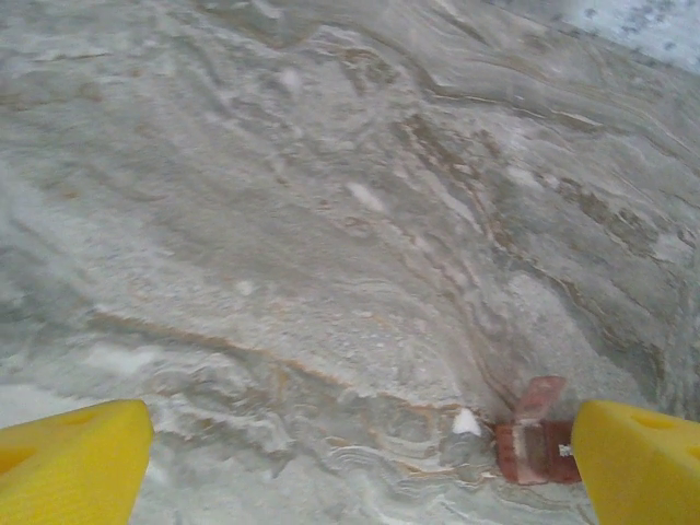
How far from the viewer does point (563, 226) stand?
15.08 inches

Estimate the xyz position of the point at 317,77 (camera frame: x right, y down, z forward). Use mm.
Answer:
(-30, -151, 346)

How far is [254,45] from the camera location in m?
0.336

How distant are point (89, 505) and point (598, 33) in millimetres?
609

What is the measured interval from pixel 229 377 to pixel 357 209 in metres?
0.149

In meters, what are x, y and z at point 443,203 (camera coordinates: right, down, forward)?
(0.072, -0.048, 0.349)

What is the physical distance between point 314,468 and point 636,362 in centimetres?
28.8

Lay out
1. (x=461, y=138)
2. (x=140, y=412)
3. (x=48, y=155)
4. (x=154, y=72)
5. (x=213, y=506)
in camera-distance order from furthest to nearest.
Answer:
(x=461, y=138), (x=154, y=72), (x=48, y=155), (x=213, y=506), (x=140, y=412)

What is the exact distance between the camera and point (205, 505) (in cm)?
23.8

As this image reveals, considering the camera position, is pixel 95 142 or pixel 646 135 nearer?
pixel 95 142

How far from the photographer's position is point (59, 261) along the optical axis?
25.1 centimetres

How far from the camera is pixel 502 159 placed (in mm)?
384

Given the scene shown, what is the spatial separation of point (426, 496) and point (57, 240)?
0.917 ft

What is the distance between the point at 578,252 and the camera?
1.245 ft

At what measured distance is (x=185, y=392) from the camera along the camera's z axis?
25.2 cm

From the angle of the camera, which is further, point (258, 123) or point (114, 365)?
point (258, 123)

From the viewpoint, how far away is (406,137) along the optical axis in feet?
1.170

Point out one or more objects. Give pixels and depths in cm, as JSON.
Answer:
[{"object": "strip", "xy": [532, 448], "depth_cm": 28.7}]
